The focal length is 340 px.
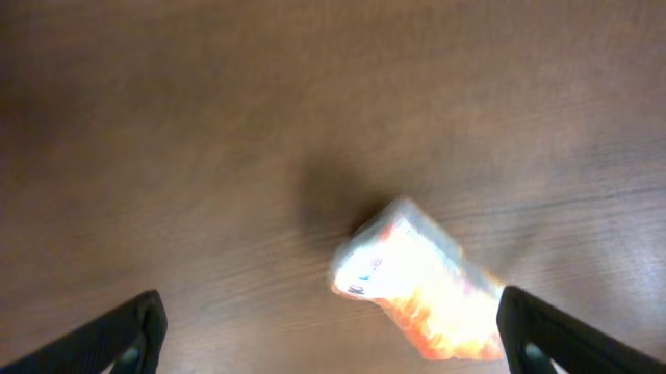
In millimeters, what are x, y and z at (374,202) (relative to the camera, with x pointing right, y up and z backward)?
(22, -8, -186)

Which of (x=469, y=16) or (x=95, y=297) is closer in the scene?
(x=469, y=16)

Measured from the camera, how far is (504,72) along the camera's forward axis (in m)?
0.174

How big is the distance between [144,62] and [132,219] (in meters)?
0.088

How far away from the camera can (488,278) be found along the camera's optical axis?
188 mm

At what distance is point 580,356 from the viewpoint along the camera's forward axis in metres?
0.065

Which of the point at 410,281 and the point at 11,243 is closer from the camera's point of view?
the point at 410,281

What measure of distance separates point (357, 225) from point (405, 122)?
62 mm

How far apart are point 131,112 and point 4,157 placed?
0.081 meters

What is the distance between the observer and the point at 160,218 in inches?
7.61

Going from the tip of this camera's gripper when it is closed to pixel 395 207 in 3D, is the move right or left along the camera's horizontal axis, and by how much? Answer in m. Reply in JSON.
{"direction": "right", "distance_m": 0.035}

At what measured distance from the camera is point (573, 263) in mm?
185

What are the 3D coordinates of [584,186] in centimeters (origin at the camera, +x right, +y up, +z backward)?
(13.4, 0.1, -17.9)

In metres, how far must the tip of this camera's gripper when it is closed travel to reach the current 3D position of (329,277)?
0.100

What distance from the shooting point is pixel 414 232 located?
164 mm

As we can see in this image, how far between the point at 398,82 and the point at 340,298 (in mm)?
124

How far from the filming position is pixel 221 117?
0.184 meters

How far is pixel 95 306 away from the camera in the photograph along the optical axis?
203 millimetres

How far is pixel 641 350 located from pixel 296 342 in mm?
198

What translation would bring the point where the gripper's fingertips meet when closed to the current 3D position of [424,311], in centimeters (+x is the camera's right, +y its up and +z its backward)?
(4.5, -2.7, -7.1)

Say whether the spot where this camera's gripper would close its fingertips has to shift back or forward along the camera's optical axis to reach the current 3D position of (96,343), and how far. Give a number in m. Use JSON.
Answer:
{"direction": "back", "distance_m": 0.027}

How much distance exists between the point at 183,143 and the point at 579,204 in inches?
8.60

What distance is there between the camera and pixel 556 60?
172mm

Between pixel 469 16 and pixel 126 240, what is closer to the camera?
pixel 469 16

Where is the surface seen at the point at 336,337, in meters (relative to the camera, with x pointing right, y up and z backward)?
(0.001, -0.088, -0.198)
